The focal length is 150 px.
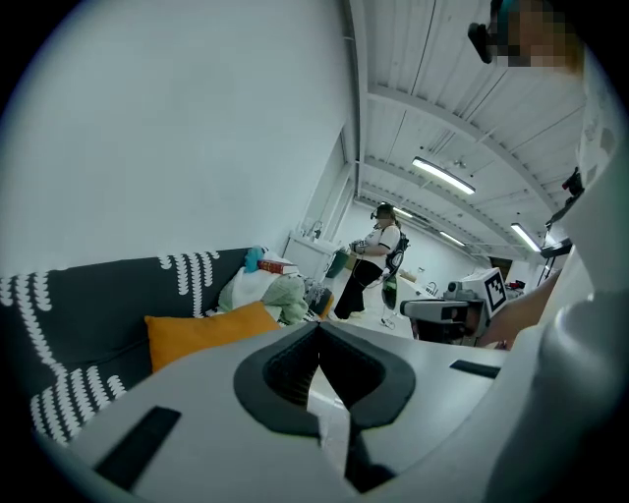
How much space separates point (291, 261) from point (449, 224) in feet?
18.195

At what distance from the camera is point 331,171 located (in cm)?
267.0

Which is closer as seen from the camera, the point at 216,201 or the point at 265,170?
the point at 216,201

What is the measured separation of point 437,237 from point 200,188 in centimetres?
632.4

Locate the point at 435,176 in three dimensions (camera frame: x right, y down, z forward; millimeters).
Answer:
(2567, -1633, 2454)

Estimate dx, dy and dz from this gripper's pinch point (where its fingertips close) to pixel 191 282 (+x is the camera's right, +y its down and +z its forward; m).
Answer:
(-0.556, 0.080, 0.417)

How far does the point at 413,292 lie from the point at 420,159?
95.05 inches

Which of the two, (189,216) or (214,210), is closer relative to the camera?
(189,216)

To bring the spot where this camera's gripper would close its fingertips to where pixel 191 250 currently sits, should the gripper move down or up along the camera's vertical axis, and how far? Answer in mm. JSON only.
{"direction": "up", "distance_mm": 63}

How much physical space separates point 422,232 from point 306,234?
4.955 m

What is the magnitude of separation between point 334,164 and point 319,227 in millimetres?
1544

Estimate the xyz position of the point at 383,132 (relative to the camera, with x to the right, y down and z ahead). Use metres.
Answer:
(1.188, -2.121, 2.045)

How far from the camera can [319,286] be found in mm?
1096

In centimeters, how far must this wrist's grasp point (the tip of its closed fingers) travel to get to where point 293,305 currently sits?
76.8

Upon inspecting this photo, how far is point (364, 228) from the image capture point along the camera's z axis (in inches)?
193.84

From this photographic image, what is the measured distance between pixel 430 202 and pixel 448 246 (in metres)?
2.020

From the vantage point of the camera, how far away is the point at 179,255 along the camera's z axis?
0.495 m

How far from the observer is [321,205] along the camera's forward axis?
10.096 feet

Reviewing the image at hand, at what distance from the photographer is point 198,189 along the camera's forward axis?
1.628ft

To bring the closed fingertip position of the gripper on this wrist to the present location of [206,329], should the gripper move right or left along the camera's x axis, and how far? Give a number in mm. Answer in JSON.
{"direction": "left", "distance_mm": 385}

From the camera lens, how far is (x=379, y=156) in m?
2.878

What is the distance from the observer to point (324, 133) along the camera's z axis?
1289 millimetres

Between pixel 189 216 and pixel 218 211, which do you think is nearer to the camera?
pixel 189 216

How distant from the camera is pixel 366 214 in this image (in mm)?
4920

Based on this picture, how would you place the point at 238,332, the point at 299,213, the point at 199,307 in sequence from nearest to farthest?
the point at 238,332, the point at 199,307, the point at 299,213

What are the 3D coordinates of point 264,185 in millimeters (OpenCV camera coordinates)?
(-339, -442, 896)

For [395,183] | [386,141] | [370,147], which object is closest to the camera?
[386,141]
